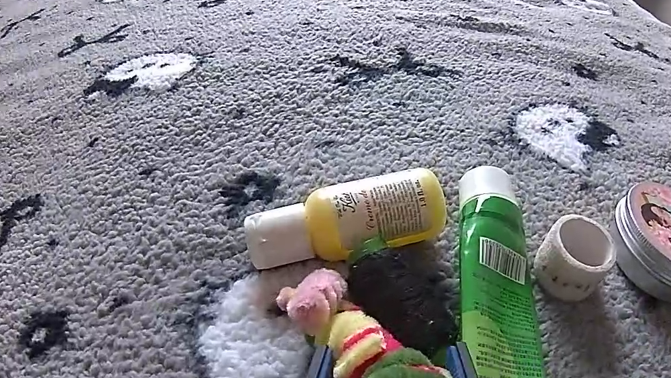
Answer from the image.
Q: If this photo were mirrored horizontally, which would appear on the left, the tape roll or the black scrunchie?
A: The tape roll
Q: Of the yellow bottle at pixel column 373, row 216 or the green tube, which would a right-moving sweep hit last?
A: The green tube
Q: Reading the photo left to right like a line of English text, do you come to the green tube before or after the photo's centre?
A: After
Q: Hooking the tape roll and towing it leftward across the picture would take it which way, toward the centre or away from the centre?
A: Toward the centre
